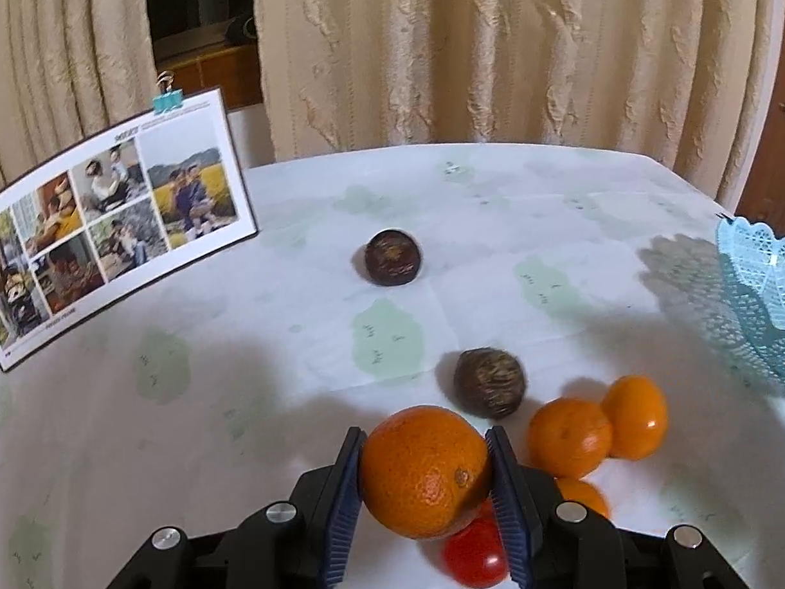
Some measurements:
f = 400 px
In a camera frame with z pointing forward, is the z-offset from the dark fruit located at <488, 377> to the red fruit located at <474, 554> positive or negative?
negative

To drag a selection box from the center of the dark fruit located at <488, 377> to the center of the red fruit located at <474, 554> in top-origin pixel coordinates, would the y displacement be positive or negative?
positive

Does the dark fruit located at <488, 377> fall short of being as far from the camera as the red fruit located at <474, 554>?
no

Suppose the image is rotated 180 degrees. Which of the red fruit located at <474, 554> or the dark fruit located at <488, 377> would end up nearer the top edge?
the red fruit

